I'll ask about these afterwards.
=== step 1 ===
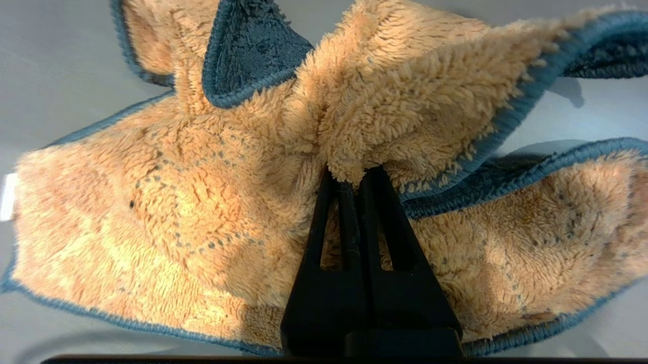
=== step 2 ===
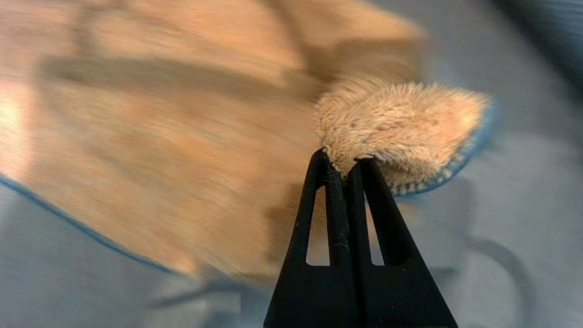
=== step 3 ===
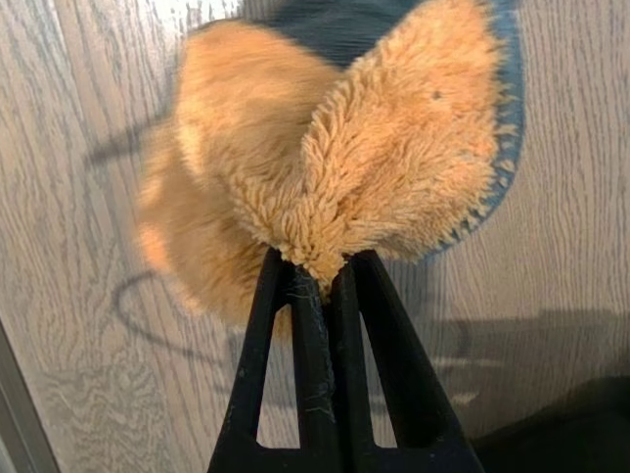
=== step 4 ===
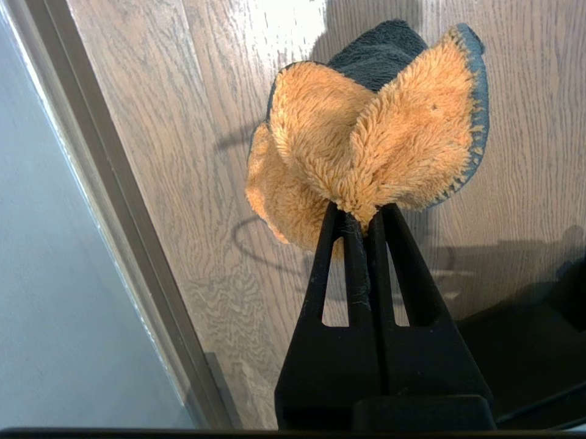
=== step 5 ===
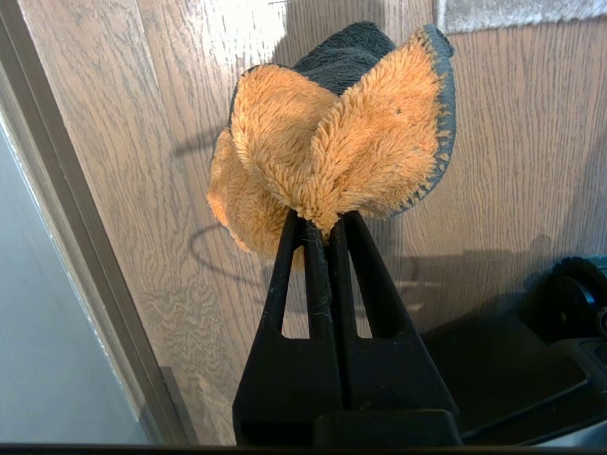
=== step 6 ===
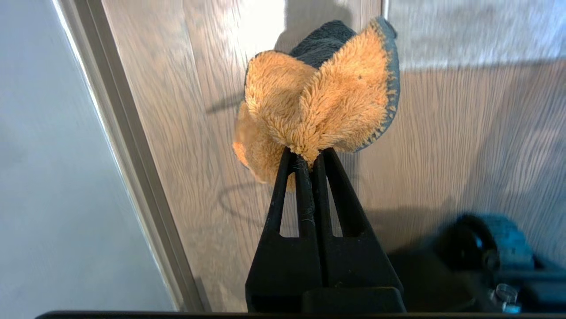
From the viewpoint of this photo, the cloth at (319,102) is 0.127 meters away.
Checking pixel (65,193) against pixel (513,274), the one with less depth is pixel (65,193).
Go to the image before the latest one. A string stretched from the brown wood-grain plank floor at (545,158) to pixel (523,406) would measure 0.275 meters.
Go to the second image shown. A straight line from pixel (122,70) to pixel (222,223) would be 0.083 meters long.
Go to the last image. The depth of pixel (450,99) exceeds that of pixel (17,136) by 0.169 meters.
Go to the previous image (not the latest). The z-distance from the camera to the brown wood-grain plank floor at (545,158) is 0.483 meters.
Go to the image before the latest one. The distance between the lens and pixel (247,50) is 0.422 meters.
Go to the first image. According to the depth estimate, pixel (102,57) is 0.124 meters from the camera.
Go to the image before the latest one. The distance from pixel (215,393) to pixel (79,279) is 0.302 meters.
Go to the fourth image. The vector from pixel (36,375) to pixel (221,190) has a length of 0.263 meters.
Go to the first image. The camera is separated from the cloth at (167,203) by 0.120 meters.
